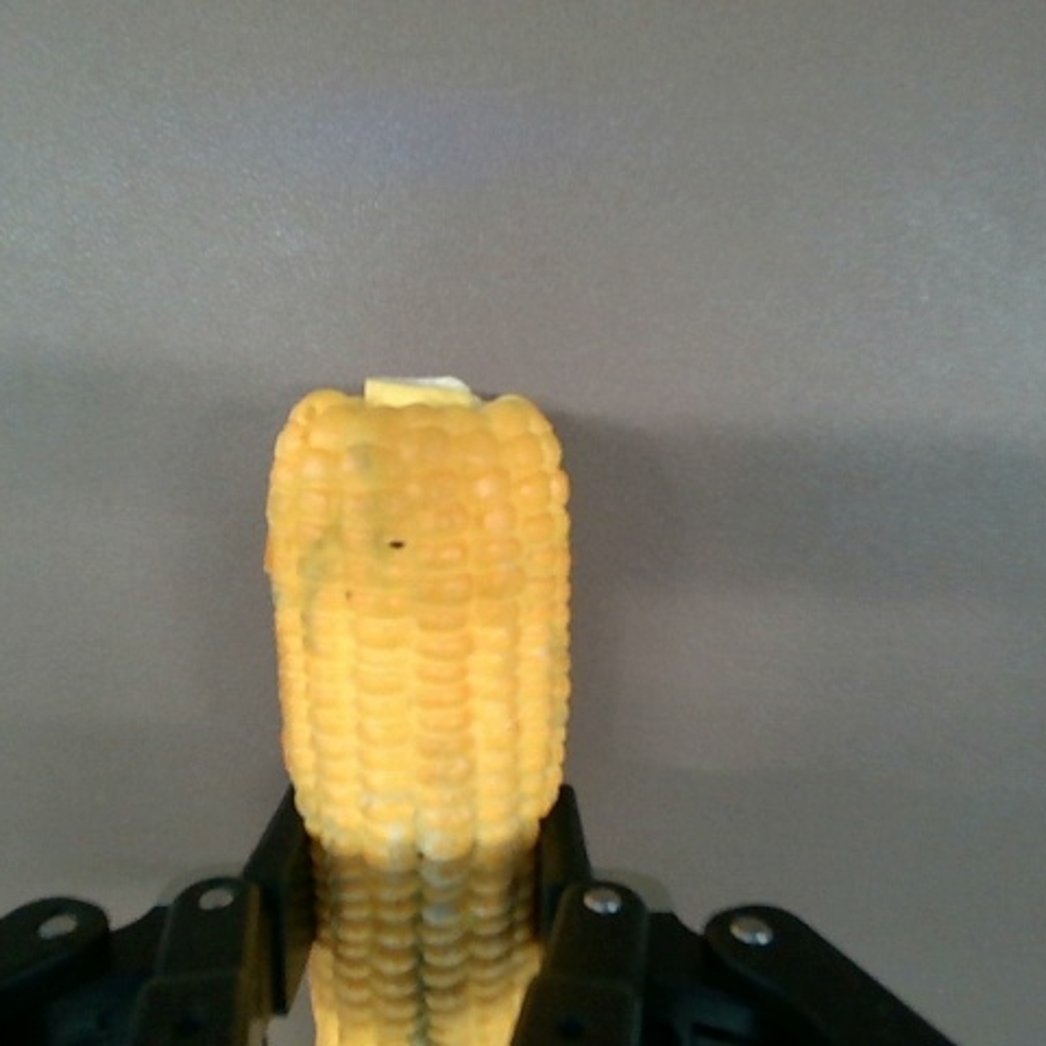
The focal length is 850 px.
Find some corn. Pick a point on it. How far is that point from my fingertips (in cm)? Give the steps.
Where the fingertips would meet: pixel (435, 833), depth ~ 16.4 cm
Corn: pixel (415, 561), depth ~ 12.1 cm
Forward = object depth - fingertip depth = 12.1 - 16.4 = -4.3 cm
Right of the fingertips ~ 0.0 cm
Down from the fingertips ~ -5.5 cm
Straight-line distance = sqrt(forward**2 + right**2 + down**2) = sqrt((-4.3)**2 + 0.0**2 + (-5.5)**2) = 7.0 cm
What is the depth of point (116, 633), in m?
0.167
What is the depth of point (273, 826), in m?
0.139
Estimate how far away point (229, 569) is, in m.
0.164
